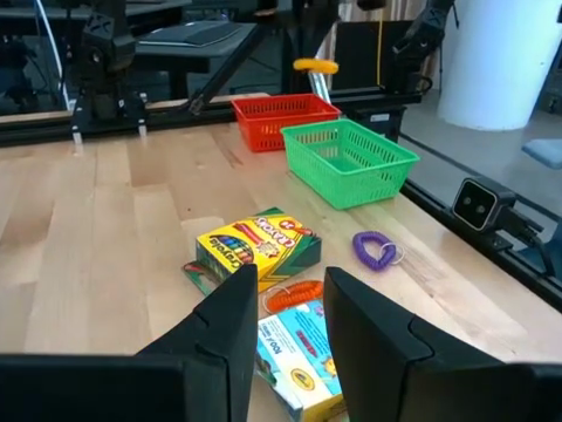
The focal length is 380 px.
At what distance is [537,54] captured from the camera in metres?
2.60

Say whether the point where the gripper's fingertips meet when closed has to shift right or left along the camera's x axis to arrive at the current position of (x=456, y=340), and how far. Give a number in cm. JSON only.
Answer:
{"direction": "right", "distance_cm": 2.9}

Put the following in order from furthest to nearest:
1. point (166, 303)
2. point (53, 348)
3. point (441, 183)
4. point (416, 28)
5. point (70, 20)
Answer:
point (441, 183) → point (70, 20) → point (416, 28) → point (166, 303) → point (53, 348)

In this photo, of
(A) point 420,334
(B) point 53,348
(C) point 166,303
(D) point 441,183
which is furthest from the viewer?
(D) point 441,183

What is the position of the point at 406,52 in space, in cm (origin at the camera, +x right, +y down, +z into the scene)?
(25.1, -31.9, 78.3)

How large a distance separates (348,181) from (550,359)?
241 millimetres

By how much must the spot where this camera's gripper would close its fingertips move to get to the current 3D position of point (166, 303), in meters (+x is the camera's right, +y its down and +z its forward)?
(-0.102, 0.060, 0.214)

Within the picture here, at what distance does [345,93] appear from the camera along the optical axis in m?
0.85

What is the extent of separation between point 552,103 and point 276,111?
11.660 feet

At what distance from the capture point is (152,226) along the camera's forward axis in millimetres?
423

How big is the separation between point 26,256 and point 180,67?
2.581ft

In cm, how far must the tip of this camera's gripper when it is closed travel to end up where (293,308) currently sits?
17.4

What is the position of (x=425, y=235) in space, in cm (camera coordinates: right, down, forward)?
(15.8, 2.7, 42.9)

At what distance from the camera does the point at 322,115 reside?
603 millimetres

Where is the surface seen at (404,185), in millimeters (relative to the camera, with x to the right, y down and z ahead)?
(162, -33, 514)

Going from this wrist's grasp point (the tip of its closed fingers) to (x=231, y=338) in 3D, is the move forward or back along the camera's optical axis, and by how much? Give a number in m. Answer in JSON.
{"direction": "back", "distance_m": 0.045}

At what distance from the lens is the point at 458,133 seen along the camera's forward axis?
9.647 ft

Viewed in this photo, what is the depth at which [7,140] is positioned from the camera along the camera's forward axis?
59.3 cm

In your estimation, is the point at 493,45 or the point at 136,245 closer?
the point at 136,245

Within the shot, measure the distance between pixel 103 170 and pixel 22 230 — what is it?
0.514ft

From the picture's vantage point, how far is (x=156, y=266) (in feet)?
1.19

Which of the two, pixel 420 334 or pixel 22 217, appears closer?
pixel 420 334

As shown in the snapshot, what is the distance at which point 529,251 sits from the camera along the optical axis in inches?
15.57

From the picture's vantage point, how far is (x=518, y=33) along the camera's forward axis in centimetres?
253.6

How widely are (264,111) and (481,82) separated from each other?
2.63 metres

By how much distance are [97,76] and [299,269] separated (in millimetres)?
475

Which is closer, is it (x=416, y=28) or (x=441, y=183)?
(x=416, y=28)
